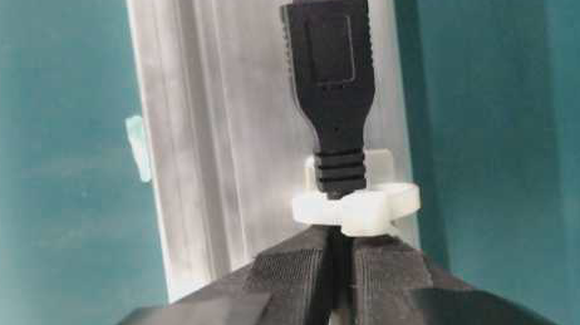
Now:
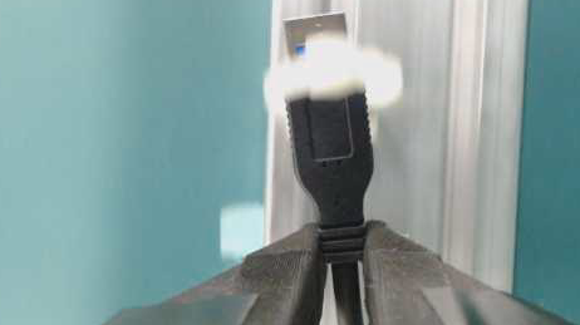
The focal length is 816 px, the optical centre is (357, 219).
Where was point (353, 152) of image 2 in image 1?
moved
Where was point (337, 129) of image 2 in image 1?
moved
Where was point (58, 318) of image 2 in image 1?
out of view
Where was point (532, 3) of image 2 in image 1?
out of view
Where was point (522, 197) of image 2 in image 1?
out of view
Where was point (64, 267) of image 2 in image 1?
out of view
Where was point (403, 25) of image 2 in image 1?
out of view
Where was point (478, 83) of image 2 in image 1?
out of view
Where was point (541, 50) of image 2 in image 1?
out of view
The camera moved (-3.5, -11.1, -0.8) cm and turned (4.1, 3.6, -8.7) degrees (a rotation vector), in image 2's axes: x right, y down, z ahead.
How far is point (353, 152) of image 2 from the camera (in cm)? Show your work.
In image 1: it moved, so can't triangulate
Estimated depth ≈ 15.5 cm
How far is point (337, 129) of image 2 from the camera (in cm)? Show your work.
In image 1: it moved, so can't triangulate
Estimated depth ≈ 15.4 cm
